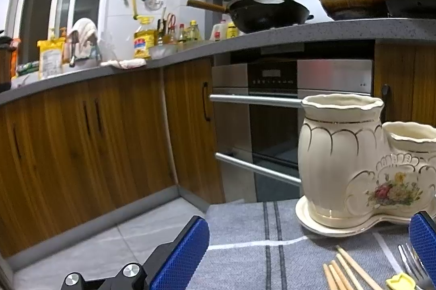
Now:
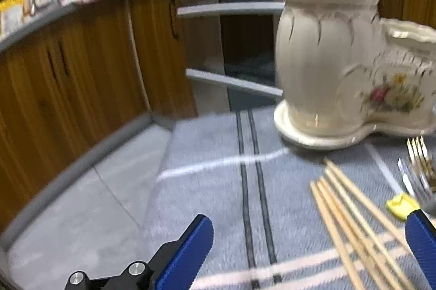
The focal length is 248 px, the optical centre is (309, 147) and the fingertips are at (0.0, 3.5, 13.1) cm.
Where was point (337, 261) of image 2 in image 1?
out of view
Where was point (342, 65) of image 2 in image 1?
[350, 171]
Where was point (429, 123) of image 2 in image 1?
[432, 210]
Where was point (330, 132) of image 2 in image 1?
[342, 224]
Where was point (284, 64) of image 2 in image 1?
[304, 168]
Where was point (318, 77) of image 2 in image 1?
[331, 181]
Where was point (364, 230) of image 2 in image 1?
out of view
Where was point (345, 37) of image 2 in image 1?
[352, 148]
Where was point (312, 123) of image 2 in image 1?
[327, 217]
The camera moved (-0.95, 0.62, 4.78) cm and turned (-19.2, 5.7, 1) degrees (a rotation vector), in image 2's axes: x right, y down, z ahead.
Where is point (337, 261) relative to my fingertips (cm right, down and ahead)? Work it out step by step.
Same point in image 1: out of view, so can't triangulate
Estimated depth ≈ 15.1 cm
Right of the camera ≈ 1.8 cm
Down from the camera ≈ 7.5 cm
Offset = (right, down, depth) - fingertips = (1.8, 7.5, 15.1) - (0.0, 3.5, 13.1) = (1.8, 4.0, 2.0) cm
Between the fingers? no
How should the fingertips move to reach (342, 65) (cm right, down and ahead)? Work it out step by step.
Same point in image 1: (350, 171)
Lens distortion: too large to triangulate
Estimated depth ≈ 17.5 cm
Right of the camera ≈ 2.4 cm
Down from the camera ≈ -6.1 cm
Offset = (right, down, depth) - fingertips = (2.4, -6.1, 17.5) - (0.0, 3.5, 13.1) = (2.4, -9.6, 4.4) cm
Between the fingers? no
